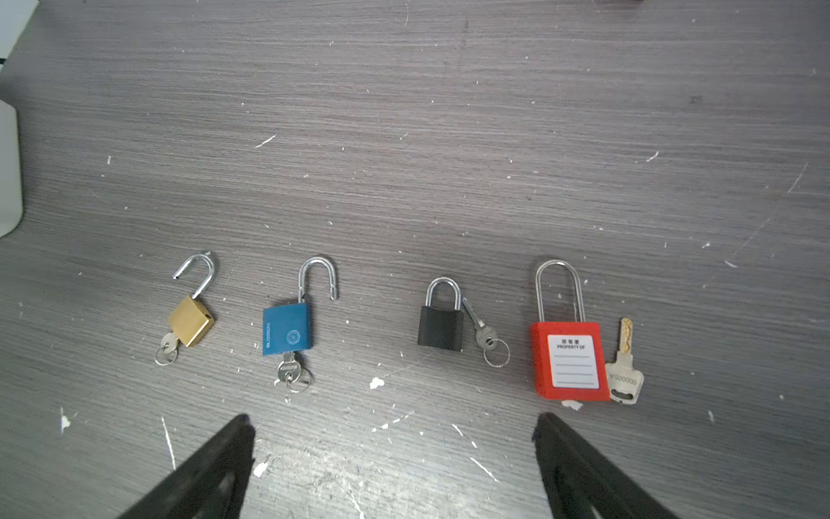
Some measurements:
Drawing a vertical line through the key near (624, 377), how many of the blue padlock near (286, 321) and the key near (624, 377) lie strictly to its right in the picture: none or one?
none
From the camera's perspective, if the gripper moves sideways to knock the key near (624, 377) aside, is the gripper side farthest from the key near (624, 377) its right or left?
left
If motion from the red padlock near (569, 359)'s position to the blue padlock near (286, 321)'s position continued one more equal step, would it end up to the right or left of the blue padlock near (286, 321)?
left
